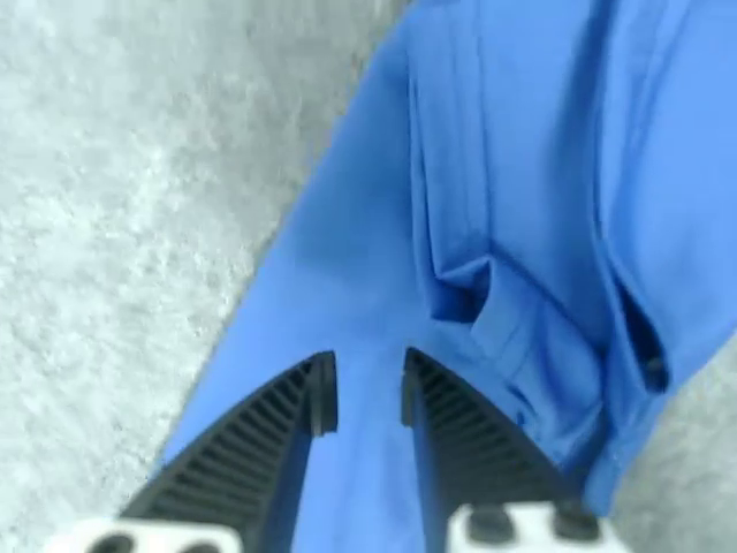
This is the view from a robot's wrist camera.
Input: Which one is closer up, point (352,483) or the blue cloth at (541,172)? Return JSON.
Output: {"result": "blue cloth at (541,172)"}
Input: Of point (147,522) and point (362,438), which has the smaller depth? Return JSON.
Output: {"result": "point (147,522)"}
Input: Using depth, how far is the blue cloth at (541,172) from point (352,483)? Report lengths in inches. Return JSON.
Output: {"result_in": 5}
Input: Work out whether point (131,315) or point (400,160) is the more distant one. Return JSON.
Output: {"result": "point (131,315)"}
Input: How far does point (673,536) lie from the point of view of this shot? Report lengths in inches. Return JSON.
Output: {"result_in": 7}
Input: does the camera sit more than 20 in from point (108,239)
Return JSON.
Output: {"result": false}
Input: For the log: distance between point (673,536) and point (131,315)? Report lengths in inches. Return JSON.
Output: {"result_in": 8}
